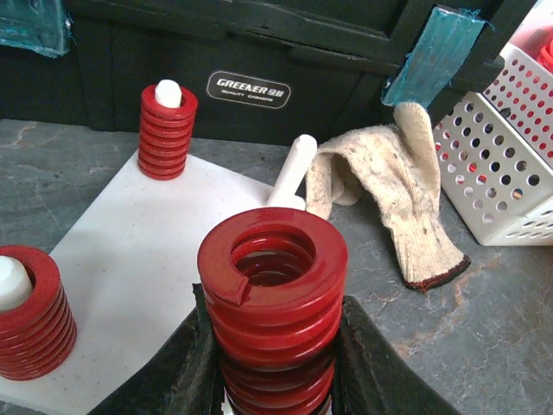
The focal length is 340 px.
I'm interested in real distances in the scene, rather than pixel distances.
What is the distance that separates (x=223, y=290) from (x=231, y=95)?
20.2 cm

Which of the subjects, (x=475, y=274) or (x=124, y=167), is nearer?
(x=124, y=167)

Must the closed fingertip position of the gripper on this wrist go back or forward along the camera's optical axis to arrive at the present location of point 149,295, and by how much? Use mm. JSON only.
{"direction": "forward", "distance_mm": 73}

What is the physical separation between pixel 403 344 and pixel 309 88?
0.606ft

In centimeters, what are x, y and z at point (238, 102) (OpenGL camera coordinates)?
(-3.1, 8.0, -24.6)

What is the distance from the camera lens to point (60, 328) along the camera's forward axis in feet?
0.405

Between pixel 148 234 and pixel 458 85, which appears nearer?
pixel 148 234

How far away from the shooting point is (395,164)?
24.8 cm

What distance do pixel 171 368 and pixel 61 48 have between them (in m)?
0.193

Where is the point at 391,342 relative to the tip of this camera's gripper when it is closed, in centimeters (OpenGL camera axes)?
(6.7, -4.7, -11.0)

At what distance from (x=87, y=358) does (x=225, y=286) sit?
0.117 m

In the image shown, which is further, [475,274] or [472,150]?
[472,150]

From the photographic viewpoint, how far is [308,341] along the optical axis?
0.068 m

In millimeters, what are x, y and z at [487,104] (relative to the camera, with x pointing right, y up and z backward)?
(174, 90, -281)

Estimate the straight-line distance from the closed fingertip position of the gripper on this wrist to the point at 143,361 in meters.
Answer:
0.088

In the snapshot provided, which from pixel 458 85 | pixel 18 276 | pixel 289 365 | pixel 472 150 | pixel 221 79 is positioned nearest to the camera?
pixel 289 365

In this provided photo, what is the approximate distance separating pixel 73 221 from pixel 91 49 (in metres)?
0.100

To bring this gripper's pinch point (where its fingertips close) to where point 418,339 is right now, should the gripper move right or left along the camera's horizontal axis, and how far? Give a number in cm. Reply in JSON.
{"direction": "right", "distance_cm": 8.6}

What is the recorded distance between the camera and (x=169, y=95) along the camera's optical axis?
0.599 ft

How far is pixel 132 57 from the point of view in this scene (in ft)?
0.665

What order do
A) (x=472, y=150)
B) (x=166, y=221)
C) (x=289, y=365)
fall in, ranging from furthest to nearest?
1. (x=472, y=150)
2. (x=166, y=221)
3. (x=289, y=365)

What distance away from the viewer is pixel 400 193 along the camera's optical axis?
0.775 feet

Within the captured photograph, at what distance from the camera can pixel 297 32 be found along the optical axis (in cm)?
20.4

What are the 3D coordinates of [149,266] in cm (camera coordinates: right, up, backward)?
(-7.0, -2.9, -17.8)

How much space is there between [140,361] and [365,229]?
18.0 cm

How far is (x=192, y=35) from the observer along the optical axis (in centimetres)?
19.8

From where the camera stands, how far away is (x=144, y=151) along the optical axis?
20.6cm
